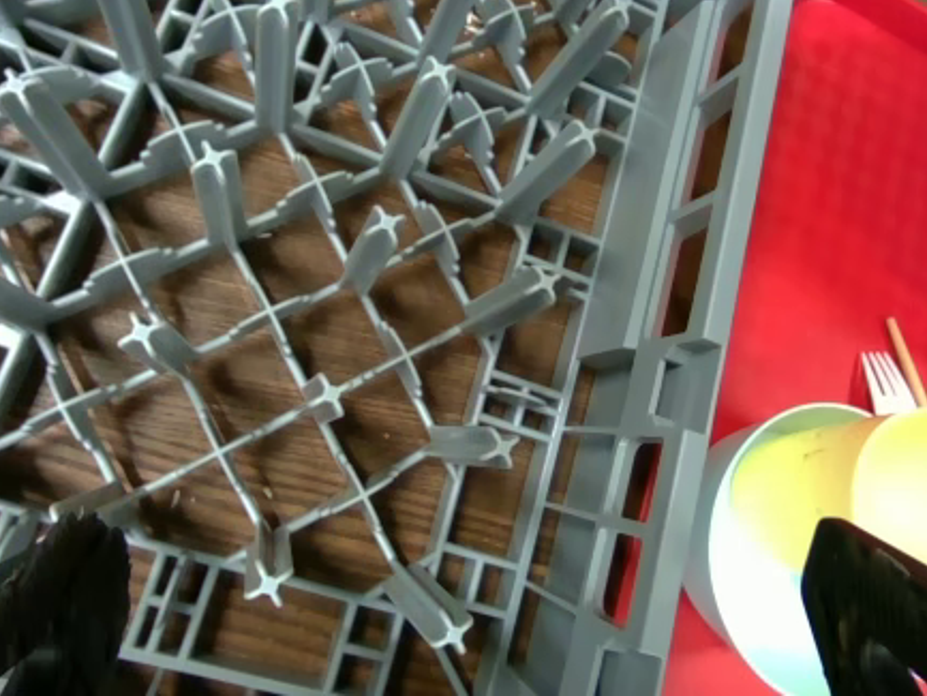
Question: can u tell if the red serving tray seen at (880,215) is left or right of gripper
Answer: right

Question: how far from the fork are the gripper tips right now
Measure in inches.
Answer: 13.0

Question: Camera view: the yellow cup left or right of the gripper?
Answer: right

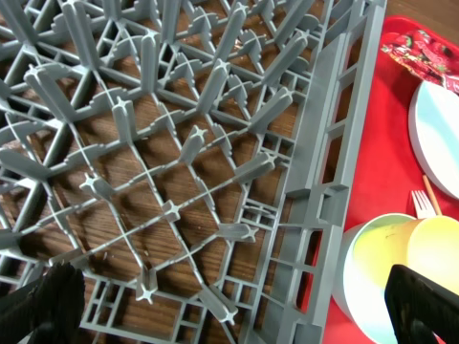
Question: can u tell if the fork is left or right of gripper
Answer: right

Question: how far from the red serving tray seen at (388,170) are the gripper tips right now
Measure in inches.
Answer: 12.3

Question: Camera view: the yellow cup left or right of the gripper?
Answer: right

